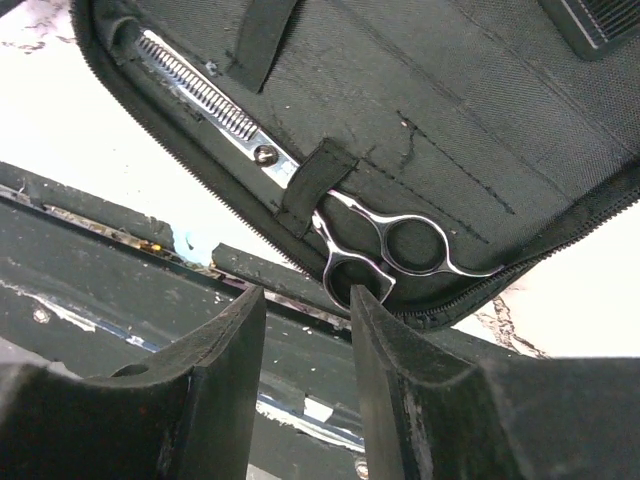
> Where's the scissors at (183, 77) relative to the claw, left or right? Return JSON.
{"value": "left"}
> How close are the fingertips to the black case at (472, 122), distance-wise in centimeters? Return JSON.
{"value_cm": 8.4}
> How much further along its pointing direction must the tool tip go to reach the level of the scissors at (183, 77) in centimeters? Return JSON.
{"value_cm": 7.9}
